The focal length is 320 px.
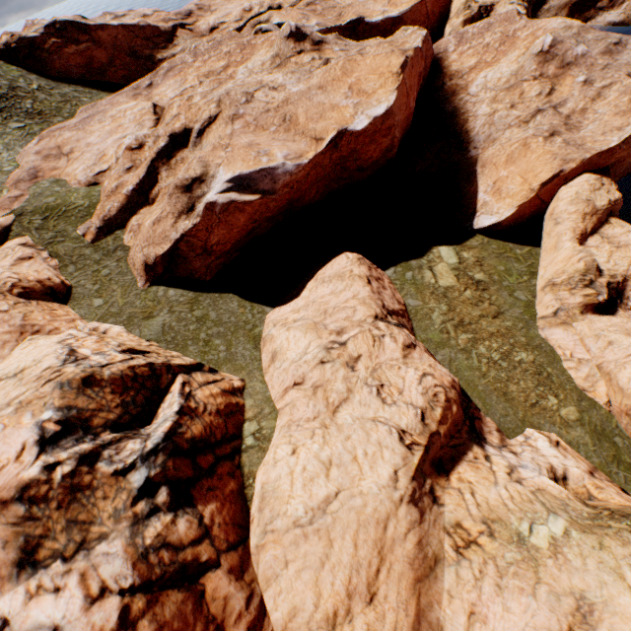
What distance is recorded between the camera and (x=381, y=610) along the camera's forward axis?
1097cm

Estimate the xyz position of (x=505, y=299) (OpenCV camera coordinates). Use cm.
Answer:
(1369, -117, 2275)

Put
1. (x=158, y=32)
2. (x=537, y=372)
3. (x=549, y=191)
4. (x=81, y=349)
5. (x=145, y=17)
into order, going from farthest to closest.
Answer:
(x=145, y=17) > (x=158, y=32) > (x=549, y=191) > (x=537, y=372) > (x=81, y=349)

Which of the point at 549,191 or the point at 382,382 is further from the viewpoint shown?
the point at 549,191

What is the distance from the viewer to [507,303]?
2253cm

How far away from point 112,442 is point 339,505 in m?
9.11

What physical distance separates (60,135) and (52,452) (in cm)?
3707

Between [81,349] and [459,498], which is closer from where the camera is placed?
[459,498]

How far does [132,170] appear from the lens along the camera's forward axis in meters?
27.2

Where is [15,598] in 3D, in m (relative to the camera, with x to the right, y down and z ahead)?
(-8.92, 8.42, 9.38)

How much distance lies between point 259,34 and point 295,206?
1273 inches

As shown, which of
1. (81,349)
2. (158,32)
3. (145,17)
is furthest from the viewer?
(145,17)

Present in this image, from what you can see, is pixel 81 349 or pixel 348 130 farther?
pixel 348 130

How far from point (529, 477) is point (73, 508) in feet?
57.4

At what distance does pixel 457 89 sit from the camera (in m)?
36.2

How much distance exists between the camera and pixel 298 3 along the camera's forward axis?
5003 centimetres

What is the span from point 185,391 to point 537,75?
41.5 m

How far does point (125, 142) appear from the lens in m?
28.3

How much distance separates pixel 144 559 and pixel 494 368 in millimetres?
19194

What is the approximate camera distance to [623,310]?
2017cm

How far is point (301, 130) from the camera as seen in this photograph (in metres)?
25.6

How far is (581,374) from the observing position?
18.7m

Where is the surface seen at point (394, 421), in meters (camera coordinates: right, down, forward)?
(3.52, 4.70, 13.98)
